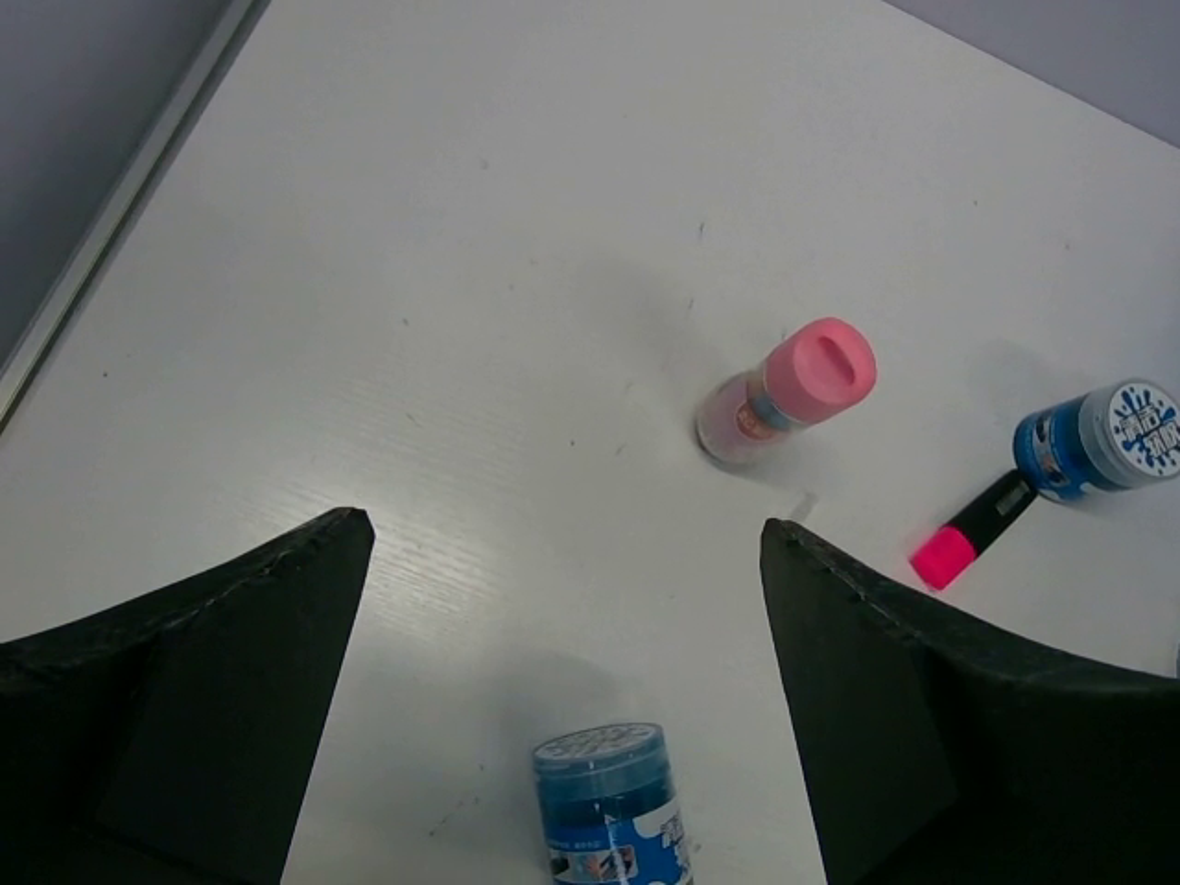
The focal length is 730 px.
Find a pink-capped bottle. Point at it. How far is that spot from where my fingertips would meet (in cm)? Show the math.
Where the fingertips would meet: pixel (560, 530), depth ~ 14.9 cm
Pink-capped bottle: pixel (821, 369), depth ~ 31.2 cm
Ahead = object depth - fingertip depth = 31.2 - 14.9 = 16.3 cm
Right of the fingertips ~ 10.6 cm
Down from the fingertips ~ -5.1 cm
Distance = sqrt(ahead**2 + right**2 + down**2) = sqrt(16.3**2 + 10.6**2 + (-5.1)**2) = 20.1 cm
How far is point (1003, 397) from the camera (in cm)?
49.0
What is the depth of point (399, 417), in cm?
39.0
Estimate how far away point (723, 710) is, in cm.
39.3
